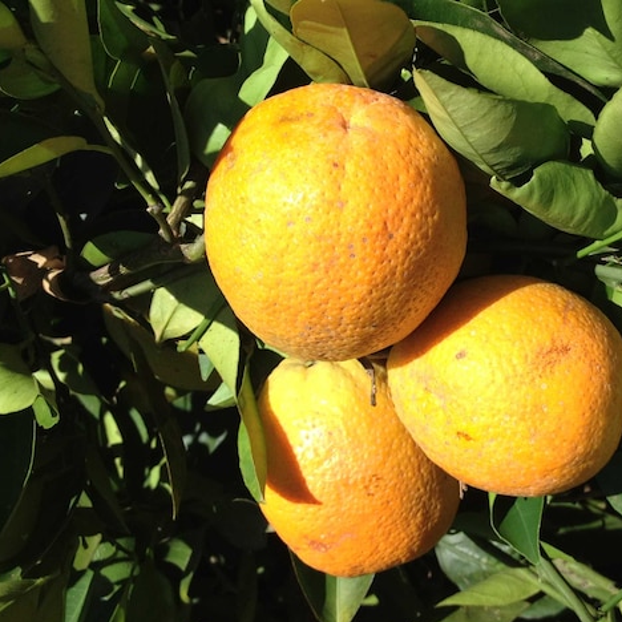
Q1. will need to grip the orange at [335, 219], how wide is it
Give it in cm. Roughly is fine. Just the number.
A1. 8

